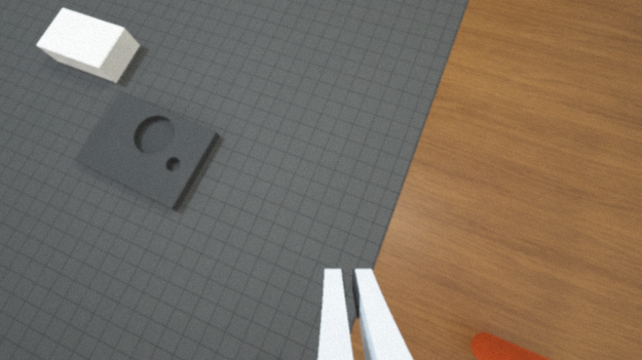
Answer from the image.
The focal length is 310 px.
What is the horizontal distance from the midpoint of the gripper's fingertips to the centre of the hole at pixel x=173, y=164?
6 in
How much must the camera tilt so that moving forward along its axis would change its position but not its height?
73°
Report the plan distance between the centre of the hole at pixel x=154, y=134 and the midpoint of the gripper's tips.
7 in
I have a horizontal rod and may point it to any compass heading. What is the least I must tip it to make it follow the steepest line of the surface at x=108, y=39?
1°
